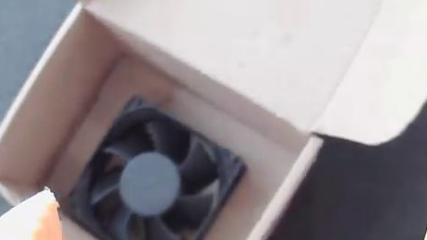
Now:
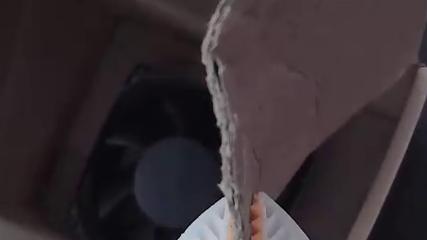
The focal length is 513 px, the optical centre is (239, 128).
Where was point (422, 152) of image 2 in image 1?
[327, 175]
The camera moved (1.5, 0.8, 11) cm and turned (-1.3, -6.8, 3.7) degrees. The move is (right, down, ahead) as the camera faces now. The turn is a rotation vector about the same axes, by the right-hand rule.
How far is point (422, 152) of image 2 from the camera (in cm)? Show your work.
In image 1: (327, 175)
Lens distortion: too large to triangulate
Estimated depth ≈ 23.5 cm
